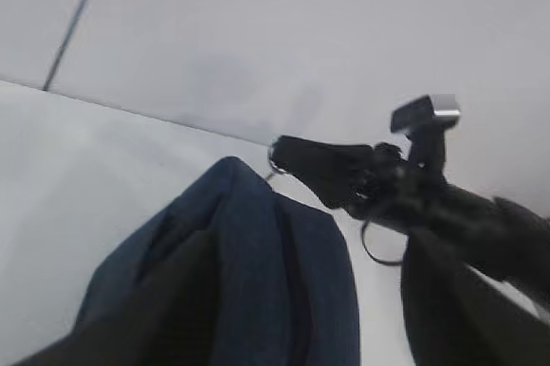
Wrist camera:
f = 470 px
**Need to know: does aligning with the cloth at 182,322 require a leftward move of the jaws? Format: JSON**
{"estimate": true}

